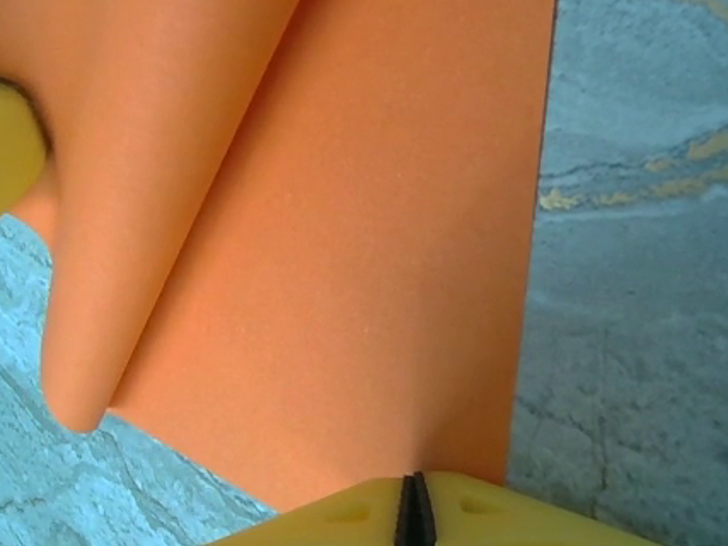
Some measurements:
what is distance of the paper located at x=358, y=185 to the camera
Around 3.3 inches.

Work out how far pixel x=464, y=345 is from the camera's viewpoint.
Somewhere near 3.2 inches.

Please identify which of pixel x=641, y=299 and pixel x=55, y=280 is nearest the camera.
Pixel x=641, y=299, it seems.

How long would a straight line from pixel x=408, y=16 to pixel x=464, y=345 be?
roughly 1.5 inches

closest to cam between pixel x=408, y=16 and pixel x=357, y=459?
Pixel x=408, y=16 is closer to the camera.

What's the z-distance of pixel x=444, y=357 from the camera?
About 3.3 inches.

